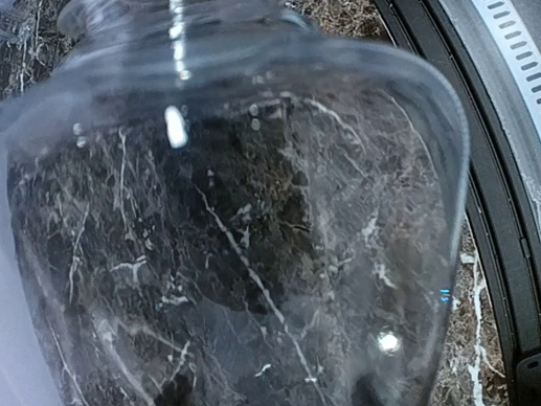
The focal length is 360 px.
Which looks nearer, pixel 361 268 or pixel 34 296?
pixel 361 268

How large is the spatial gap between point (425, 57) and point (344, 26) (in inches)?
3.23

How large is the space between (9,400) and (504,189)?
0.75 meters

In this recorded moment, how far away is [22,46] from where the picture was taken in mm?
527

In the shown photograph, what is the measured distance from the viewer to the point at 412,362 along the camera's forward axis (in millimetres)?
312

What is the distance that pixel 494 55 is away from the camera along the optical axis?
25.7 centimetres

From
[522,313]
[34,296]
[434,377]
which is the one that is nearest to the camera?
[522,313]

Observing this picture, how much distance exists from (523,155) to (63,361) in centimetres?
67.5

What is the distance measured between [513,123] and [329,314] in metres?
0.25

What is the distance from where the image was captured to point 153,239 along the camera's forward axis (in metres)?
0.40

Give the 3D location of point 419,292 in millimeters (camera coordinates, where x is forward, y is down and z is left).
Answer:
(313, 85, -140)

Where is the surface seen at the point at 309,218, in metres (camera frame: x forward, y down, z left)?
(0.338, 0.014, -0.037)

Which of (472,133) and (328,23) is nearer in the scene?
(472,133)

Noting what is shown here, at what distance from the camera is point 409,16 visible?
0.28m

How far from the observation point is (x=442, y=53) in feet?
0.91

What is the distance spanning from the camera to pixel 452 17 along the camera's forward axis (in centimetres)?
26.8

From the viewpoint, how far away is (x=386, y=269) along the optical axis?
1.051 feet

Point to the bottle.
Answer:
[234,218]
